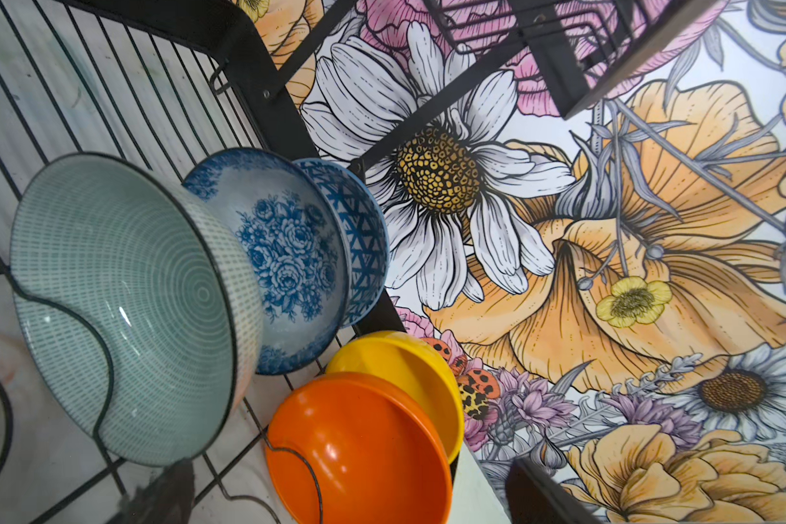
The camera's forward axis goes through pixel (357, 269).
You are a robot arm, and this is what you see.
- Describe the wallpaper's position with the gripper's fingertips as the reference point: three values x, y, z in centimetres, camera axes x right, y down, z forward.
= (27.5, -8.7, 25.3)
